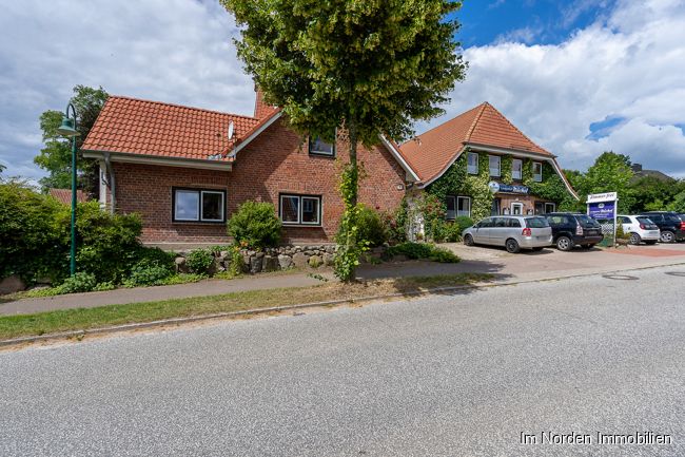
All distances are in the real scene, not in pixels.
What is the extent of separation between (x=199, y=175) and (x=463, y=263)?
1001 centimetres

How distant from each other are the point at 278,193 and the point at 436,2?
8.81 metres

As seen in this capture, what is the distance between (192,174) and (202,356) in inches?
367

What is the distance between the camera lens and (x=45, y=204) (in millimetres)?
9078

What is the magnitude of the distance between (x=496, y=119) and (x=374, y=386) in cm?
2468

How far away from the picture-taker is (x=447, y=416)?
9.84 feet

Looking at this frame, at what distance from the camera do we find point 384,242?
542 inches

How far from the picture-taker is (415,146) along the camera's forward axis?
27.4 meters

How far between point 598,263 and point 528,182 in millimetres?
11992

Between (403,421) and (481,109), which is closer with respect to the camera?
(403,421)

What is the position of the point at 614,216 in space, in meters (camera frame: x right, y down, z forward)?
(13.19, -0.56, 16.69)

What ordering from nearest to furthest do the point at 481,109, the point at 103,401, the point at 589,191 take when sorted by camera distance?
1. the point at 103,401
2. the point at 481,109
3. the point at 589,191

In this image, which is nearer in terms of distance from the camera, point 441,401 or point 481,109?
point 441,401

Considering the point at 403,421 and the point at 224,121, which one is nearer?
the point at 403,421

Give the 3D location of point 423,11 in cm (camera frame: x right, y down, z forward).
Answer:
(151, -407, 647)

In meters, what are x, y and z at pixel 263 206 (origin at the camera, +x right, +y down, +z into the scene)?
(-2.72, -0.77, 11.93)

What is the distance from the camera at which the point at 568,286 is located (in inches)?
344

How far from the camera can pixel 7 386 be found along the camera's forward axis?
3846 mm

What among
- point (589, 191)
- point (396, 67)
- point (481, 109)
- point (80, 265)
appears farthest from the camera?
point (589, 191)

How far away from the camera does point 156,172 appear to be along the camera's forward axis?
11.9 m

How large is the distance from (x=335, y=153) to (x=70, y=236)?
958 cm

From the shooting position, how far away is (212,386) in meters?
3.67

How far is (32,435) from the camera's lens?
287 cm
